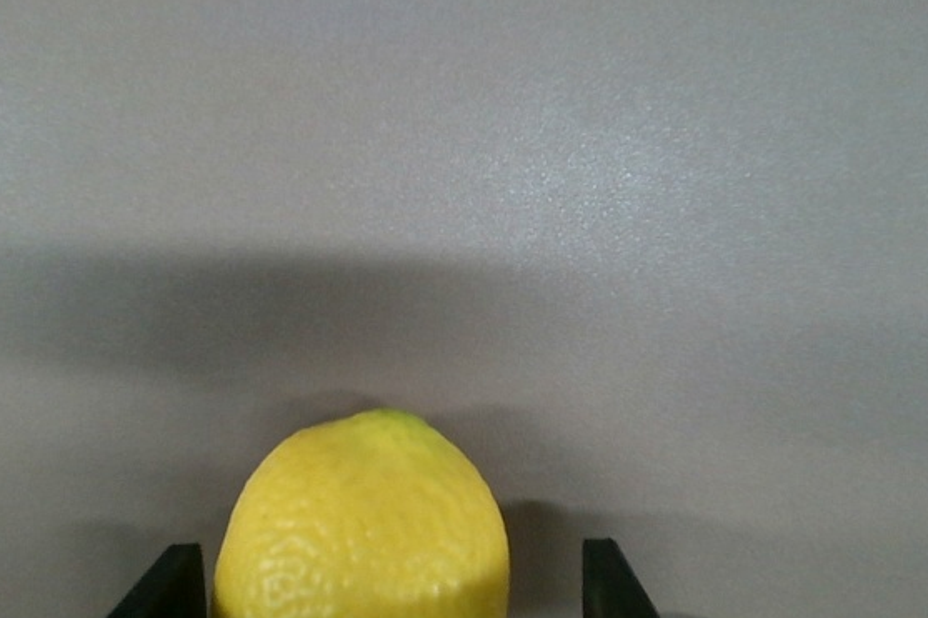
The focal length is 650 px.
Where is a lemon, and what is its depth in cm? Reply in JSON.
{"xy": [360, 600], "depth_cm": 11.4}
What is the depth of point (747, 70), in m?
0.149
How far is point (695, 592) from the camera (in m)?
0.161
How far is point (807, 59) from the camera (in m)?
0.149
